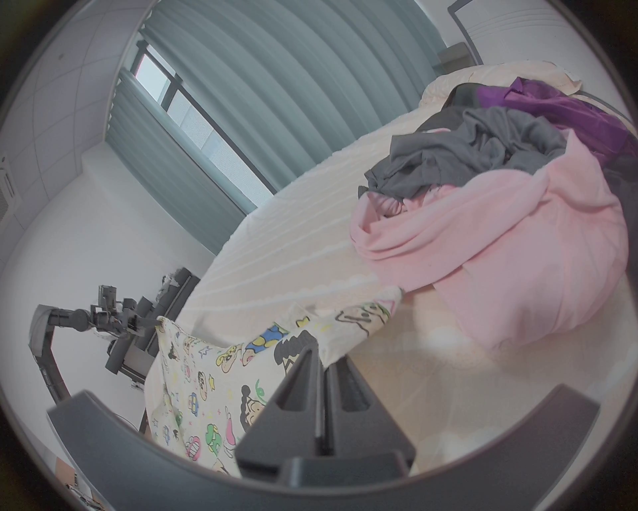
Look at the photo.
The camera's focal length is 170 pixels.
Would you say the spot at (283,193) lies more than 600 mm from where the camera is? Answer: Yes.
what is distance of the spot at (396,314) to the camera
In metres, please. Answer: Approximately 0.144 m.
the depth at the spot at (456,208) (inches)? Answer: Approximately 4.0 in.
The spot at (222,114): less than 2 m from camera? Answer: Yes.
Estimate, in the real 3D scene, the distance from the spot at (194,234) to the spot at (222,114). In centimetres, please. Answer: Approximately 173.5 cm.
